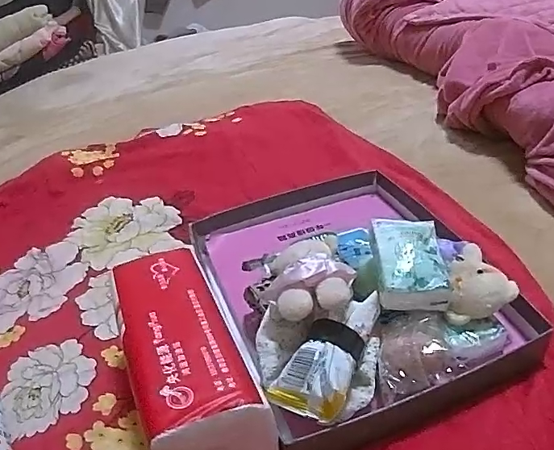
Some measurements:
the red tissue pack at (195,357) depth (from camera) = 29 centimeters
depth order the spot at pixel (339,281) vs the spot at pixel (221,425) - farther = The spot at pixel (339,281)
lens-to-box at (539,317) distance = 34 centimeters
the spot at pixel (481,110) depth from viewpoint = 69 centimeters
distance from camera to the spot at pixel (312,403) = 30 centimeters
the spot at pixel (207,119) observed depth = 87 centimeters
